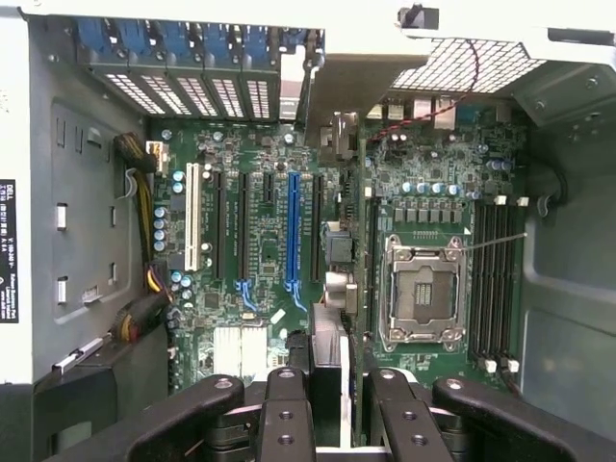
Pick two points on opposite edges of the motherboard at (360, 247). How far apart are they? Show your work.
Actual size ≈ 31.7 cm
Opposite edges: (155, 250), (520, 245)
Size in pixels = sqrt((520 - 155)^2 + (250 - 245)^2) = 365 px
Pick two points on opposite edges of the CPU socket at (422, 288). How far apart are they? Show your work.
Actual size ≈ 8.3 cm
Opposite edges: (421, 342), (424, 247)
Size in pixels = sqrt((424 - 421)^2 + (342 - 247)^2) = 95 px
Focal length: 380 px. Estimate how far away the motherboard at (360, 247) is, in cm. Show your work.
Depth = focal length * actual size / size in pixels = 380 * 31.7 / 365 = 33.0 cm
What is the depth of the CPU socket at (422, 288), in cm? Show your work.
Depth = focal length * actual size / size in pixels = 380 * 8.3 / 95 = 33.2 cm
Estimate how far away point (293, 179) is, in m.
0.31
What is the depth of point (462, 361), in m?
0.34
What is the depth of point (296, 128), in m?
0.32
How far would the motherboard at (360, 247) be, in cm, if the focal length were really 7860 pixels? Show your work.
Depth = focal length * actual size / size in pixels = 7860 * 31.7 / 365 = 682.6 cm
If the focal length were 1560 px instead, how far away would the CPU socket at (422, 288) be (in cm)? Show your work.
Depth = focal length * actual size / size in pixels = 1560 * 8.3 / 95 = 136.3 cm
